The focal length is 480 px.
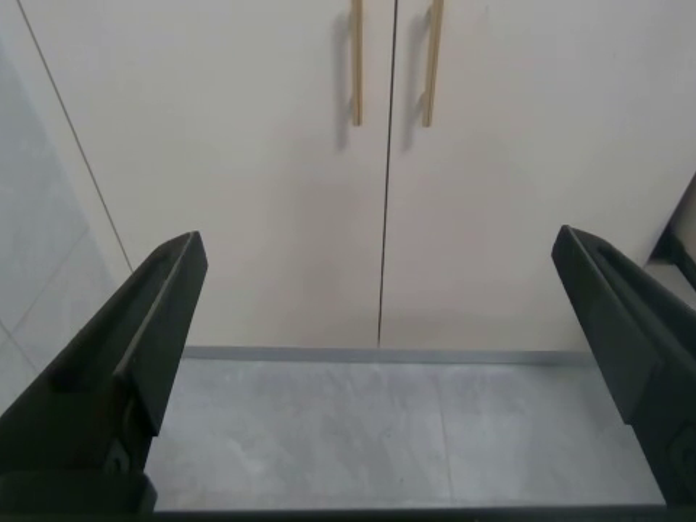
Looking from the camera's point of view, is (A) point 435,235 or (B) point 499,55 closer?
(B) point 499,55

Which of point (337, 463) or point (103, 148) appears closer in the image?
point (103, 148)

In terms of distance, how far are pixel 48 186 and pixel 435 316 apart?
56.5 centimetres

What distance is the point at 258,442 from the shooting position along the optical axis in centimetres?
80.0

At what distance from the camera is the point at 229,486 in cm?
74.5

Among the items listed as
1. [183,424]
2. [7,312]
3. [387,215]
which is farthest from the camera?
[183,424]

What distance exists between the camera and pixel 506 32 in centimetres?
47.0

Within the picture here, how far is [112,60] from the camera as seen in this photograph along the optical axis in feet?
1.60

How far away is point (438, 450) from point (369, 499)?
143 millimetres

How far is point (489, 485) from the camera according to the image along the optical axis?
750 millimetres

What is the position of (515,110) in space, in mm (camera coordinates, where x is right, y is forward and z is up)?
(184, 526, 166)

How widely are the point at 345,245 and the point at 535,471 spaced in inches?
19.25

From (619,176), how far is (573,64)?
16.8cm

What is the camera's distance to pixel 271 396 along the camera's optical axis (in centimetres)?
86.4

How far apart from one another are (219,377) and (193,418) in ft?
0.29

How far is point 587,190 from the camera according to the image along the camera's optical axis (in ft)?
1.95

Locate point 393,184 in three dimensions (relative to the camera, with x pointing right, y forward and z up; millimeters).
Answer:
(56, 594, 95)

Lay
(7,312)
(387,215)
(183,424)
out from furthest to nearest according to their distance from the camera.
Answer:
(183,424)
(387,215)
(7,312)

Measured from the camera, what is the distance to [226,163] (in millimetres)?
572

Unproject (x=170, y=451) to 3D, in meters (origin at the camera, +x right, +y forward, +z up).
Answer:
(-0.297, 0.781, -0.317)

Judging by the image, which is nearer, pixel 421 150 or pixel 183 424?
pixel 421 150

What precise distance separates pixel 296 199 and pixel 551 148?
0.31 m

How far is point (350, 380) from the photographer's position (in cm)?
88.9
